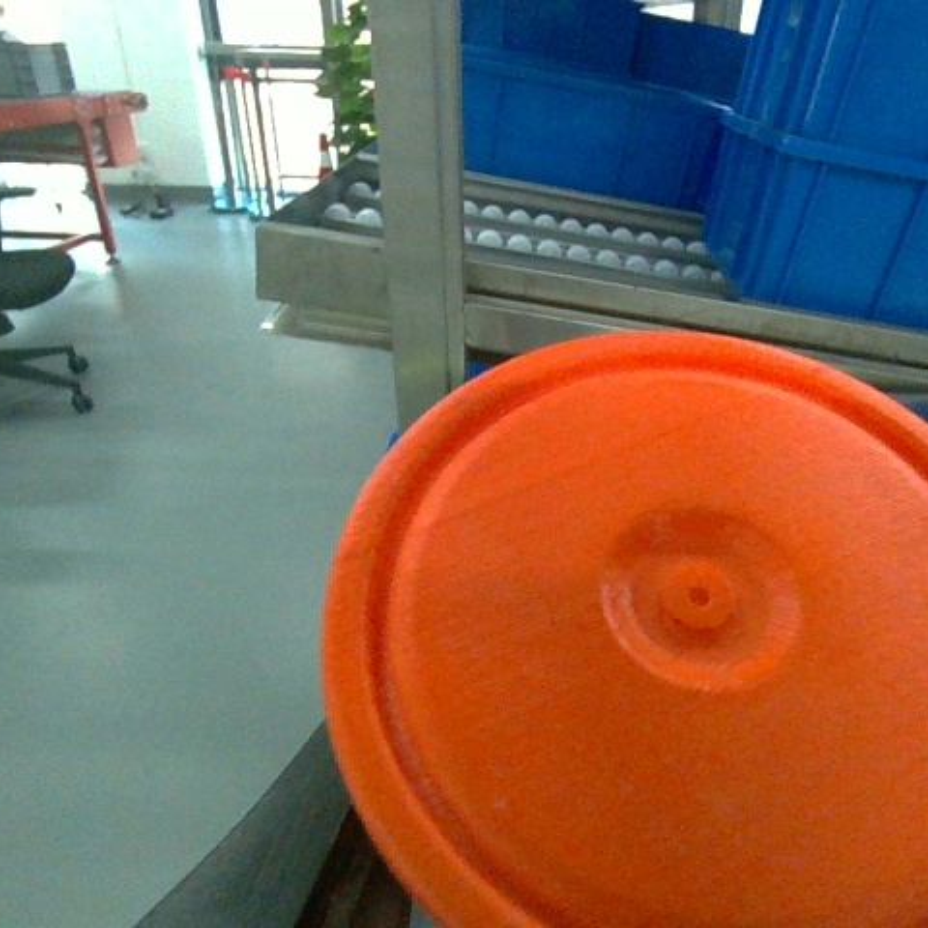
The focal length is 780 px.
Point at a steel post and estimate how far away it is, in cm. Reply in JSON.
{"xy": [418, 194], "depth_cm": 64.3}
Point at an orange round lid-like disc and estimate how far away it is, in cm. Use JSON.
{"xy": [710, 638], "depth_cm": 7.2}
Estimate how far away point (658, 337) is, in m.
0.072
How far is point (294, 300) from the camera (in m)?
0.737
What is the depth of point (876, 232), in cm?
75.9
